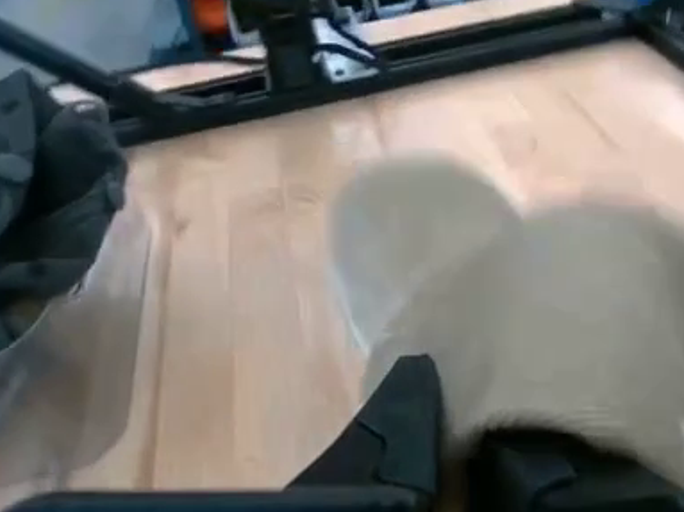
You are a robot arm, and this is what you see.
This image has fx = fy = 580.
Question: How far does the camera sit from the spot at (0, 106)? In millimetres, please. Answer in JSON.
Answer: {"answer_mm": 347}

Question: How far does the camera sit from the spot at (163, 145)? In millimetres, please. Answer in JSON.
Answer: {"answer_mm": 609}

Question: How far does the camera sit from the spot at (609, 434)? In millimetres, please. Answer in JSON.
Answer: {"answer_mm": 70}

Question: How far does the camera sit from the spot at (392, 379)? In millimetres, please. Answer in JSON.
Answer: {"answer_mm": 91}

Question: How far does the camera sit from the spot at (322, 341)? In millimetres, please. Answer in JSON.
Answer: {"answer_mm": 379}

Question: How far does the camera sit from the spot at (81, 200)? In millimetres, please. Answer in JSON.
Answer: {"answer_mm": 334}

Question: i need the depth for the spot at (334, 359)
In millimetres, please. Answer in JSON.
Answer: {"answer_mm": 367}

